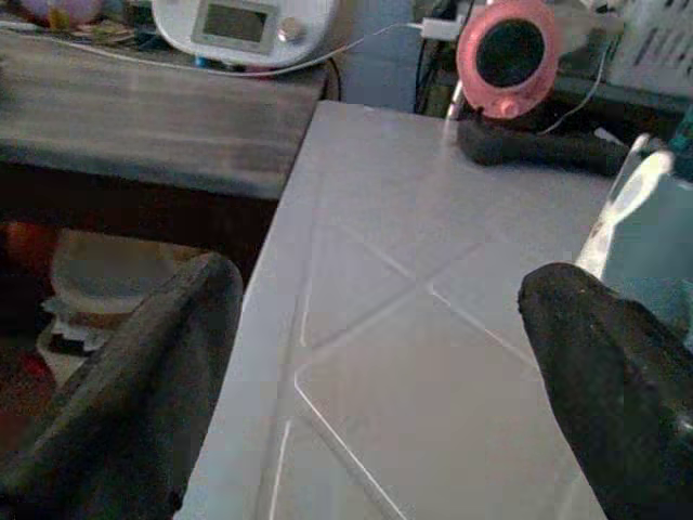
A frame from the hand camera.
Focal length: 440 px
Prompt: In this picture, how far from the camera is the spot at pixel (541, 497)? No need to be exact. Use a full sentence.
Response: Relative to the camera, the spot at pixel (541, 497) sits at a depth of 140 mm.

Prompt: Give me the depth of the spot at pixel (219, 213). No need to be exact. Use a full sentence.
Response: The range from the camera to the spot at pixel (219, 213) is 352 mm.

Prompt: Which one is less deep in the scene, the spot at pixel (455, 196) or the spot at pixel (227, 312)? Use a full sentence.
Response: Of the spot at pixel (455, 196) and the spot at pixel (227, 312), the camera is closer to the spot at pixel (227, 312).

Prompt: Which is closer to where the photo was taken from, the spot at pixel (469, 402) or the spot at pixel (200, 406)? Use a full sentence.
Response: Of the spot at pixel (469, 402) and the spot at pixel (200, 406), the one in front from the camera's view is the spot at pixel (200, 406).

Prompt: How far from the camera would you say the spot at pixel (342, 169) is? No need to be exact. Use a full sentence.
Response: Along the camera's viewing axis, the spot at pixel (342, 169) is 394 mm out.

